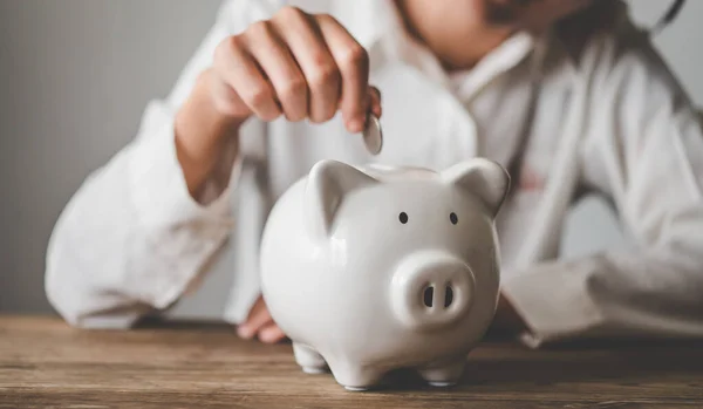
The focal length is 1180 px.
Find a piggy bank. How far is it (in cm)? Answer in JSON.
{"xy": [384, 268], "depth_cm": 60.1}
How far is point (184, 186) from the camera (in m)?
0.83
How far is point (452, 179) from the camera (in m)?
0.63
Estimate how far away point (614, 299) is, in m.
0.88
